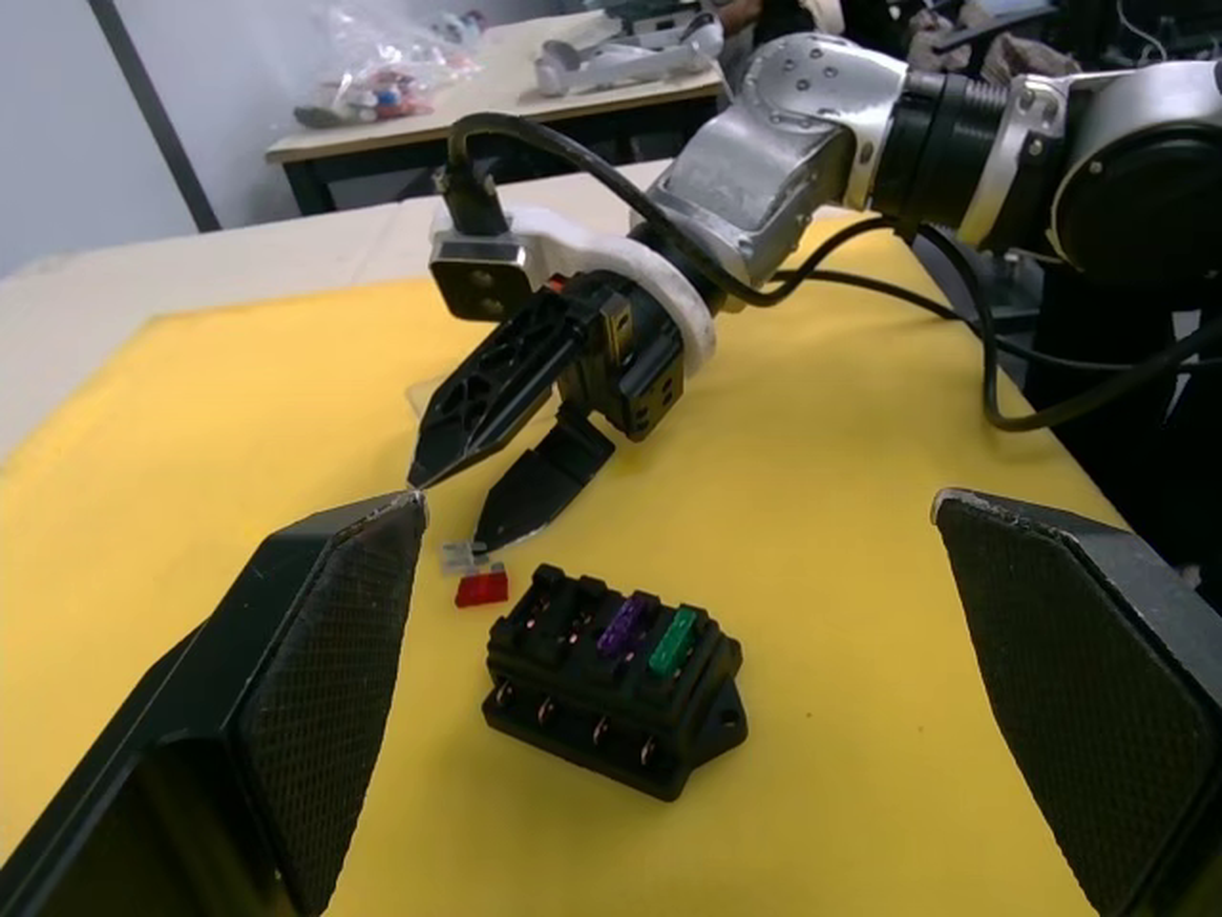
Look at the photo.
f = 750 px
- closest between the black fuse box at (613, 682) and the red fuse at (485, 587): The black fuse box.
- depth at the green fuse at (669, 654): 7.6 inches.
- the black fuse box at (613, 682)_width: 1.9 inches.
- the black fuse box at (613, 682) len: 3.0 inches.
